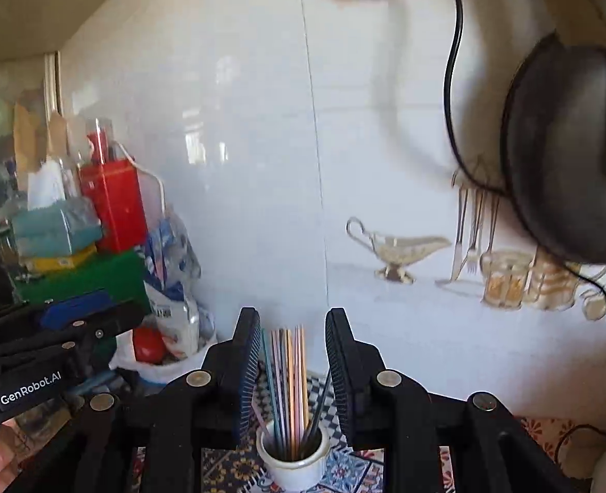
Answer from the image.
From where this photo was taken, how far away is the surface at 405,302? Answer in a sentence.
The depth is 0.403 m.
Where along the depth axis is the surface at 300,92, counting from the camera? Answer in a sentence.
The depth is 0.367 m.
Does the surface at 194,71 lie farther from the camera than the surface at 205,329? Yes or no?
No
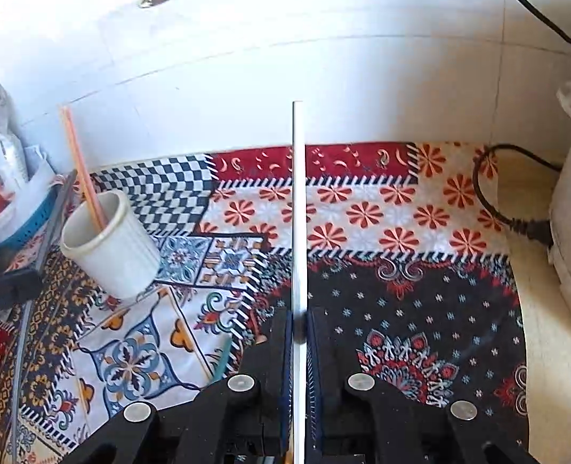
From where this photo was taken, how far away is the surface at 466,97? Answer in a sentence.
The depth is 0.285 m.
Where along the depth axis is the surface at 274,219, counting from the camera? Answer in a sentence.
The depth is 0.372 m.
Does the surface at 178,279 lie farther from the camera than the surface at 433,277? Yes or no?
Yes
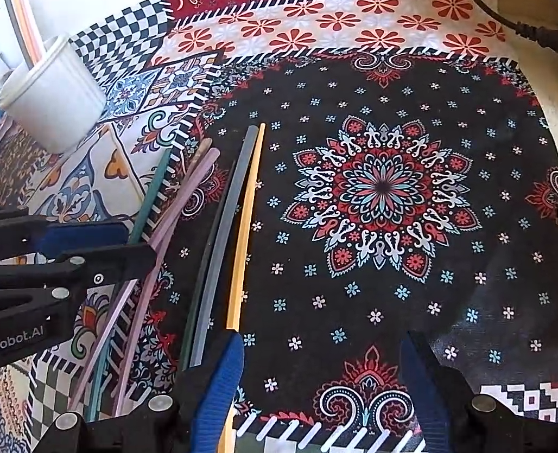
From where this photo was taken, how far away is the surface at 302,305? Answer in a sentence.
The depth is 0.156 m.
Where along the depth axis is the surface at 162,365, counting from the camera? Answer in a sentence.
The depth is 0.159 m.
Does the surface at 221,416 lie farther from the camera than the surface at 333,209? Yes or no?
No
